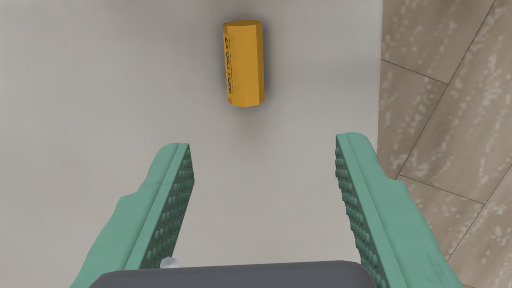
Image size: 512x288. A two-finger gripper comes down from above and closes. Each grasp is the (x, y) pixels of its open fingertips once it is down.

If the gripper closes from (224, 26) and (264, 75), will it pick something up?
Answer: No

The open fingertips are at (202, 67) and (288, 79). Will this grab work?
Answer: Yes

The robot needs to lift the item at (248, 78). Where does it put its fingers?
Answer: [[211, 61], [278, 60]]

